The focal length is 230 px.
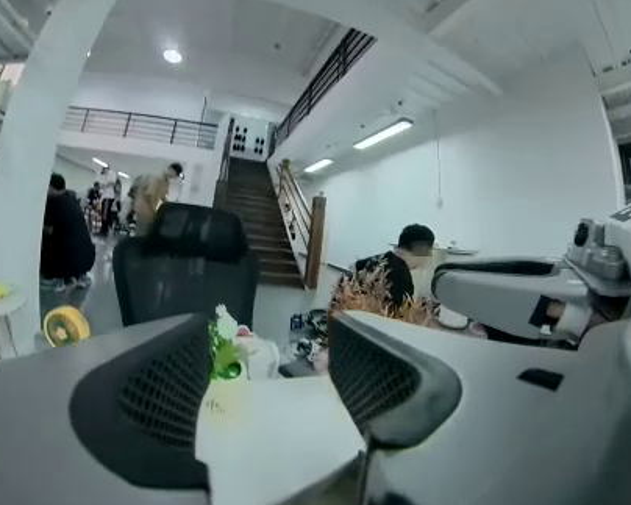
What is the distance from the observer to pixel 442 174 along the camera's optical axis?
109.85 inches

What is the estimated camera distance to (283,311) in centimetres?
233.9

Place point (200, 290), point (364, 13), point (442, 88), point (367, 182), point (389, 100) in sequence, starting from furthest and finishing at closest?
point (367, 182) → point (389, 100) → point (442, 88) → point (364, 13) → point (200, 290)

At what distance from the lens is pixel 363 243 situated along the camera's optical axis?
13.947 ft

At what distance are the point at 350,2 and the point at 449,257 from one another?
8.016ft

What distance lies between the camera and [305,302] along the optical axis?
2709mm

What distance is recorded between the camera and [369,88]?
234.8 centimetres

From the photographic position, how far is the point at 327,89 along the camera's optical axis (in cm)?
300.1

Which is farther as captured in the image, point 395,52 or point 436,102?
point 436,102

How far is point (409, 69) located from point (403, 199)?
1837 mm

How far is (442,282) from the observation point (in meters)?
0.17

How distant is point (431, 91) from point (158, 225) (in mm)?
3177

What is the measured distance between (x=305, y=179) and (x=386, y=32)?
4.26 m

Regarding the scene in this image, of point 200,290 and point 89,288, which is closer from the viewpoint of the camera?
point 200,290

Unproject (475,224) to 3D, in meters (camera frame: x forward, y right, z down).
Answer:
(2.452, 1.784, -0.239)

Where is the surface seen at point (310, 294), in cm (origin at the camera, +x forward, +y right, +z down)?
(302.5, -6.3, 53.1)

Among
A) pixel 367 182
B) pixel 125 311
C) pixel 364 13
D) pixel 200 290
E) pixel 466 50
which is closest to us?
pixel 125 311

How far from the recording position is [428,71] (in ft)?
6.51

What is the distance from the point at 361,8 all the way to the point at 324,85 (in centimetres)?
245.4

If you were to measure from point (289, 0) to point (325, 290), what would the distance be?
3197mm

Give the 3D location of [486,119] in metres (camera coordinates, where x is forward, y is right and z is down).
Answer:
(2.157, 1.994, -1.357)

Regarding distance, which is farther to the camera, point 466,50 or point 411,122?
point 411,122

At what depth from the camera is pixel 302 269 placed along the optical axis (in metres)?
3.48
